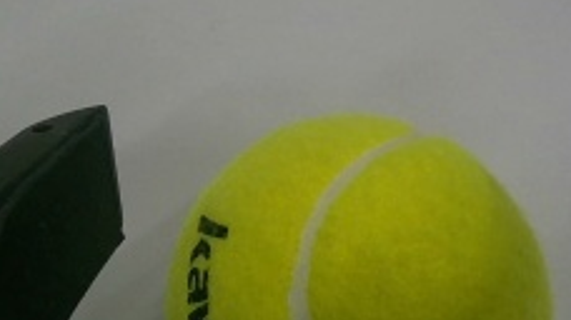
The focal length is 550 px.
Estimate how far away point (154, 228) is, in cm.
13.2
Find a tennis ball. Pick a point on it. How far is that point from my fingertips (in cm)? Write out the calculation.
Where the fingertips would meet: pixel (376, 127), depth ~ 11.2 cm
Tennis ball: pixel (359, 291), depth ~ 7.1 cm
Forward = object depth - fingertip depth = 7.1 - 11.2 = -4.1 cm
Right of the fingertips ~ -0.6 cm
Down from the fingertips ~ 2.1 cm
Straight-line distance = sqrt(forward**2 + right**2 + down**2) = sqrt((-4.1)**2 + (-0.6)**2 + 2.1**2) = 4.6 cm
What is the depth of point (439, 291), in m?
0.072
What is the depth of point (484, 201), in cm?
8.3
